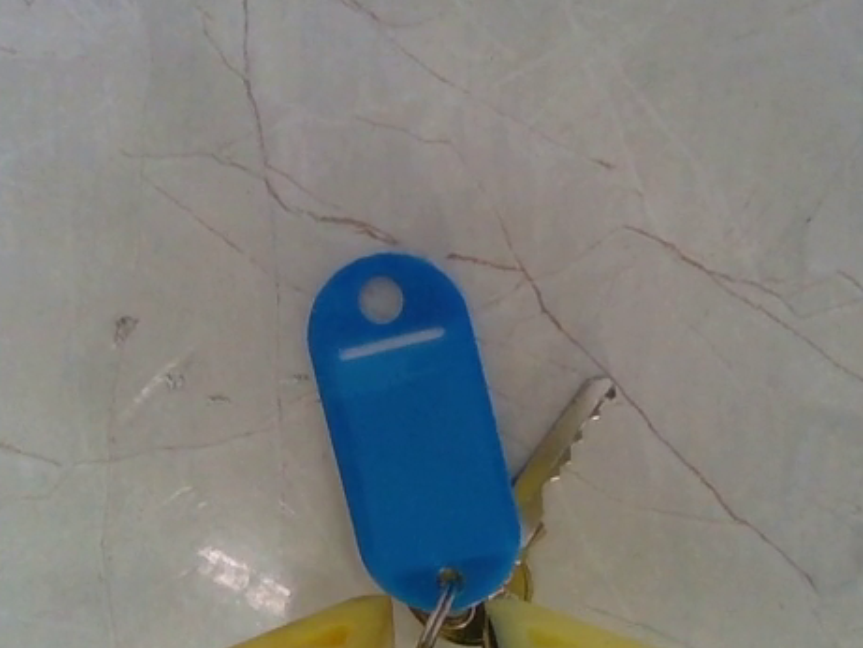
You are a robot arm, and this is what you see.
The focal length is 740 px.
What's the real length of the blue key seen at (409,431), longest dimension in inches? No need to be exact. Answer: about 2 inches
